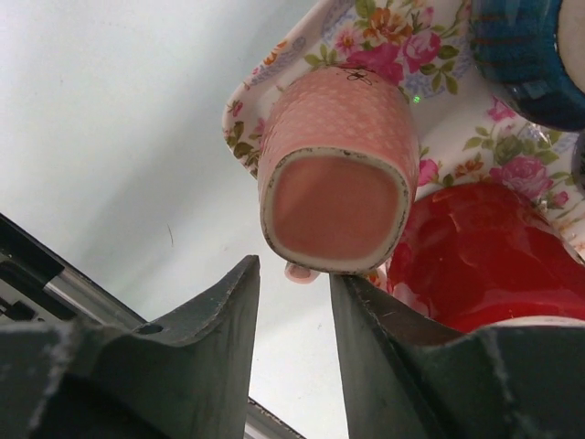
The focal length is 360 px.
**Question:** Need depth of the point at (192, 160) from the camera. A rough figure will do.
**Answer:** About 20cm.

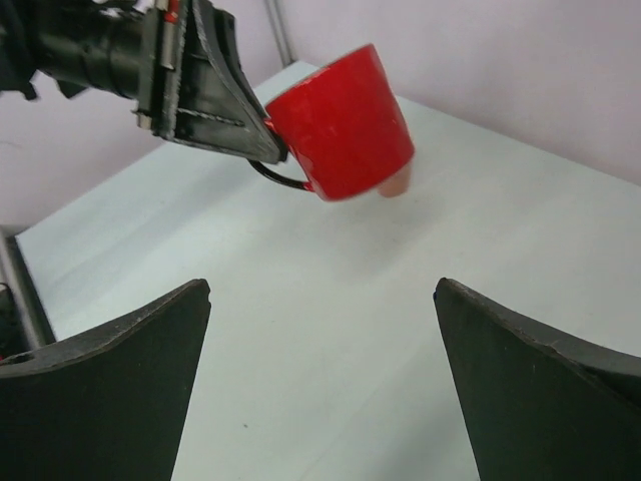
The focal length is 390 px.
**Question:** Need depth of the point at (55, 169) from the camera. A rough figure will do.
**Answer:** About 77cm.

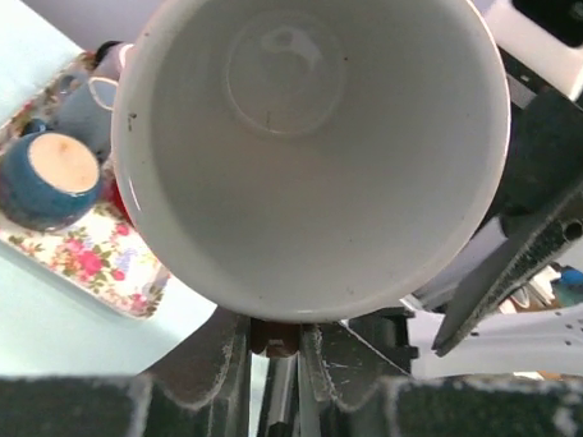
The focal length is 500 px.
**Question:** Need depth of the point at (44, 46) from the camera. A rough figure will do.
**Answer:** About 58cm.

